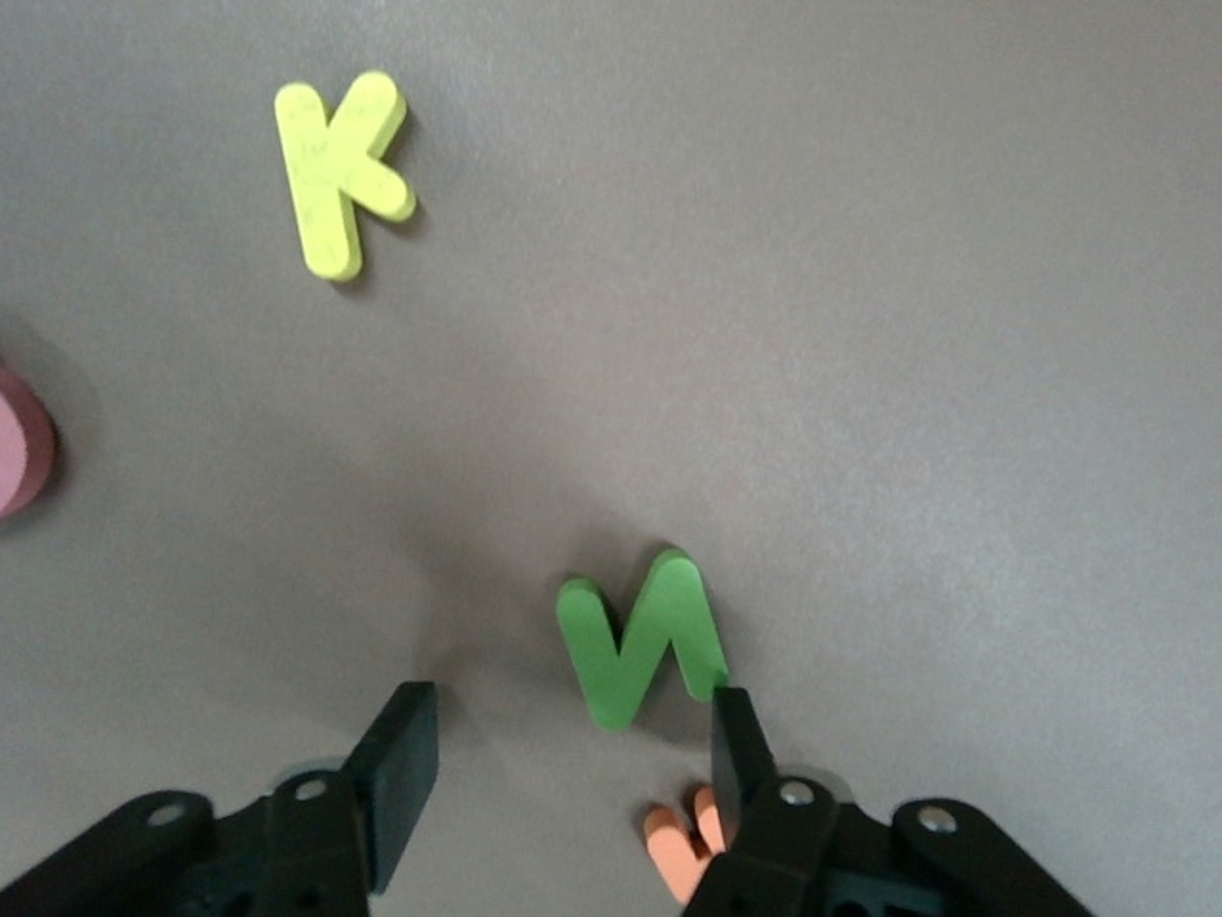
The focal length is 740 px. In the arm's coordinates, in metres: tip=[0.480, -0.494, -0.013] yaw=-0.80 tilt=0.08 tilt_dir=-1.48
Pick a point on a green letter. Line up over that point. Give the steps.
Green letter: at (642, 640)
Spot straight below the gripper: (570, 746)
Error right in the picture ≈ 0.014 m
Error up in the picture ≈ 0.029 m
Picture right, in the arm's axes = (cos(yaw), sin(yaw)) = (cos(-0.80), sin(-0.80)) = (0.697, -0.717)
Picture up, in the arm's axes = (-sin(yaw), cos(yaw)) = (0.717, 0.697)
Move = error right · picture right + error up · picture up = 0.014 · (0.697, -0.717) + 0.029 · (0.717, 0.697) = (0.031, 0.010) m
New position = tip + move = (0.480, -0.494) + (0.031, 0.010) = (0.511, -0.484) m
Distance to move = √(0.031² + 0.010²) = 0.033 m
Lined up to begin with (within 0.02 m)? 0.033 ≥ 0.02, so no
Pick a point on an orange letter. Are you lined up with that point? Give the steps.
Orange letter: at (678, 849)
Spot straight below the gripper: (570, 746)
Error right in the picture ≈ 0.023 m
Error up in the picture ≈ -0.018 m
Picture right, in the arm's axes = (cos(yaw), sin(yaw)) = (cos(-0.80), sin(-0.80)) = (0.697, -0.717)
Picture up, in the arm's axes = (-sin(yaw), cos(yaw)) = (0.717, 0.697)
Move = error right · picture right + error up · picture up = 0.023 · (0.697, -0.717) + (-0.018) · (0.717, 0.697) = (0.003, -0.029) m
New position = tip + move = (0.480, -0.494) + (0.003, -0.029) = (0.483, -0.523) m
Distance to move = √(0.003² + (-0.029)²) = 0.029 m
Lined up (within 0.02 m)? 0.029 ≥ 0.02, so no
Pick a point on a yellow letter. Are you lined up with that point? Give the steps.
Yellow letter: at (340, 174)
Spot straight below the gripper: (570, 746)
Error right in the picture ≈ -0.039 m
Error up in the picture ≈ 0.118 m
Picture right, in the arm's axes = (cos(yaw), sin(yaw)) = (cos(-0.80), sin(-0.80)) = (0.697, -0.717)
Picture up, in the arm's axes = (-sin(yaw), cos(yaw)) = (0.717, 0.697)
Move = error right · picture right + error up · picture up = -0.039 · (0.697, -0.717) + 0.118 · (0.717, 0.697) = (0.057, 0.110) m
New position = tip + move = (0.480, -0.494) + (0.057, 0.110) = (0.537, -0.384) m
Distance to move = √(0.057² + 0.110²) = 0.124 m
Lined up (within 0.02 m)? 0.124 ≥ 0.02, so no
